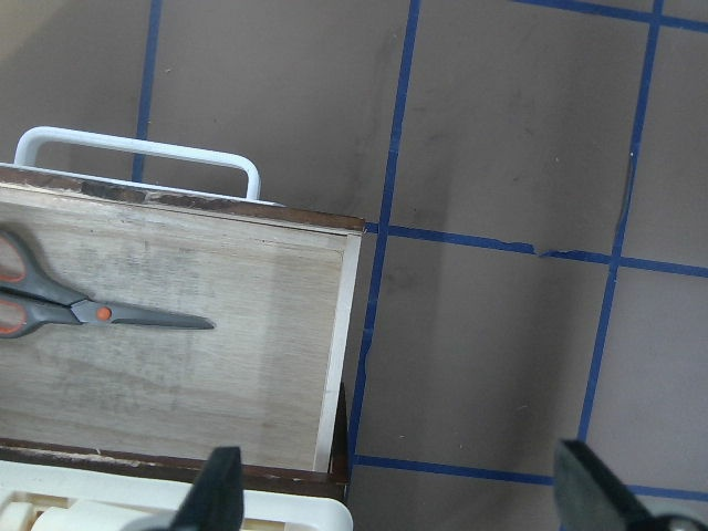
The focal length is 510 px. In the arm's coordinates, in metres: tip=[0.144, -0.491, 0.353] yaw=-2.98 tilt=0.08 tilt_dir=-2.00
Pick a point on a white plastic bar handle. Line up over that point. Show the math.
White plastic bar handle: pixel (35, 137)
Going straight down, the gripper lands at: (355, 313)
Offset right in the image ≈ -0.219 m
Offset up in the image ≈ 0.145 m
Image right, in the arm's axes = (cos(yaw), sin(yaw)) = (cos(-2.98), sin(-2.98)) = (-0.987, -0.161)
Image up, in the arm's axes = (-sin(yaw), cos(yaw)) = (0.161, -0.987)
Move = offset right × image right + offset up × image up = -0.219 × (-0.987, -0.161) + 0.145 × (0.161, -0.987) = (0.239, -0.108) m
Target = tip + move = (0.144, -0.491) + (0.239, -0.108) = (0.383, -0.599) m
Length of the move = √(0.239² + (-0.108)²) = 0.262 m
Lined up already (within 0.02 m)? 0.262 ≥ 0.02, so no
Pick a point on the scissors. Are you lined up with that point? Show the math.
Scissors: pixel (35, 301)
Going straight down, the gripper lands at: (355, 313)
Offset right in the image ≈ -0.238 m
Offset up in the image ≈ 0.032 m
Image right, in the arm's axes = (cos(yaw), sin(yaw)) = (cos(-2.98), sin(-2.98)) = (-0.987, -0.161)
Image up, in the arm's axes = (-sin(yaw), cos(yaw)) = (0.161, -0.987)
Move = offset right × image right + offset up × image up = -0.238 × (-0.987, -0.161) + 0.032 × (0.161, -0.987) = (0.240, 0.007) m
Target = tip + move = (0.144, -0.491) + (0.240, 0.007) = (0.384, -0.484) m
Length of the move = √(0.240² + 0.007²) = 0.240 m
Lined up (within 0.02 m)? 0.240 ≥ 0.02, so no
